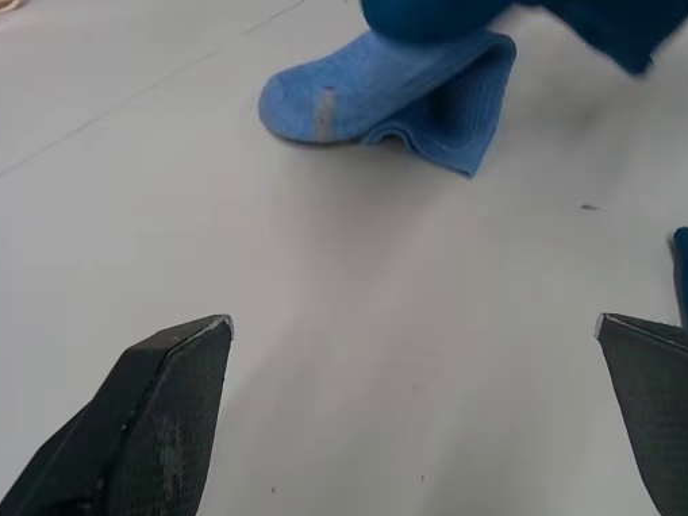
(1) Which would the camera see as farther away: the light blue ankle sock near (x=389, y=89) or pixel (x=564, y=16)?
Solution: the light blue ankle sock near (x=389, y=89)
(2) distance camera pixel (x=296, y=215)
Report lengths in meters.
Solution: 0.224 meters
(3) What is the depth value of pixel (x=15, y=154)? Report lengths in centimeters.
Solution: 25.5 centimeters
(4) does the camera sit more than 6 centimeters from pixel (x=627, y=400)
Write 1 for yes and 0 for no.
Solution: 1
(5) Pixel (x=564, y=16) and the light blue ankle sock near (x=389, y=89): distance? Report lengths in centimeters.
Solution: 9.3 centimeters
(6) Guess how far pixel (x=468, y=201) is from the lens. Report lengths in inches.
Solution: 9.1 inches
